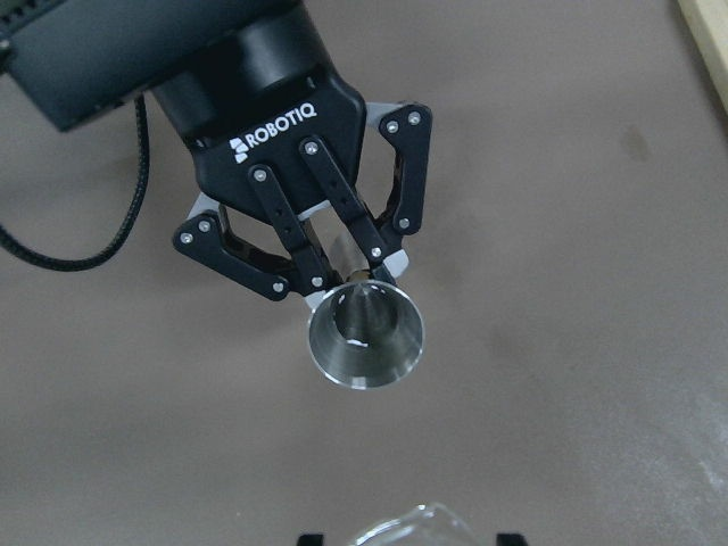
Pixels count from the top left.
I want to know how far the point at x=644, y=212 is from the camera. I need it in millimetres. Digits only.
362

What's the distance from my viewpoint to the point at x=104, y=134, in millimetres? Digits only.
403

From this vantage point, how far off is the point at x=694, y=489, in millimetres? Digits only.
322

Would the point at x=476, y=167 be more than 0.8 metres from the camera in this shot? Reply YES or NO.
NO

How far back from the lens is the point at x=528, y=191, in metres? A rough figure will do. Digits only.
0.37

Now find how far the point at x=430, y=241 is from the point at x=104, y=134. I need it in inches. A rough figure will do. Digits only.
10

